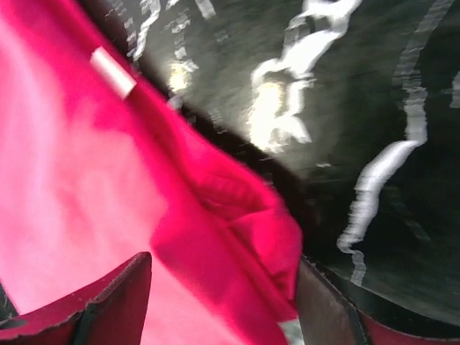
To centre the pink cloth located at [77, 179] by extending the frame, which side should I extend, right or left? Left
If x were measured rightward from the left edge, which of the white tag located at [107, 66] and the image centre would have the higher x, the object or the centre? The centre
